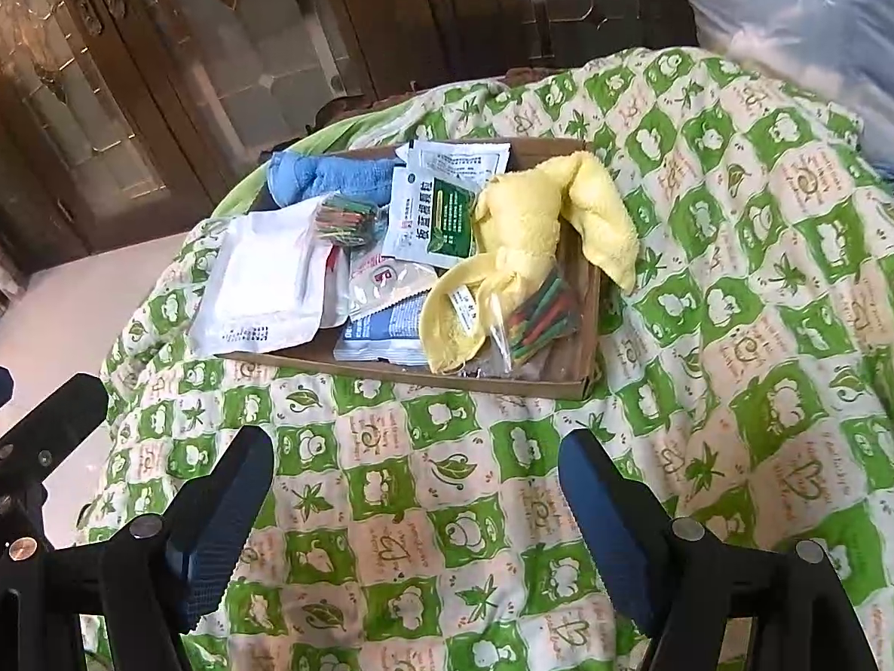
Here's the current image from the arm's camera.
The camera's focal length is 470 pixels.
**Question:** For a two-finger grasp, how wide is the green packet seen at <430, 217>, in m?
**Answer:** I'd put it at 0.060 metres.

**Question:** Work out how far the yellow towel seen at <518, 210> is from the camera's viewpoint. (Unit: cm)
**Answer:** The yellow towel seen at <518, 210> sits about 28.3 centimetres away.

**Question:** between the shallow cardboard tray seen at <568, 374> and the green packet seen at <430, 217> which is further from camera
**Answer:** The more distant is the green packet.

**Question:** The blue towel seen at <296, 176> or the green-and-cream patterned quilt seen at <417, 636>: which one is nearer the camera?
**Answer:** Looks like the green-and-cream patterned quilt.

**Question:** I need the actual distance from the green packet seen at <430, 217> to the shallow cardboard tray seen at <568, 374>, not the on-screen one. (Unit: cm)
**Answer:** Around 14.1 centimetres, point to point.

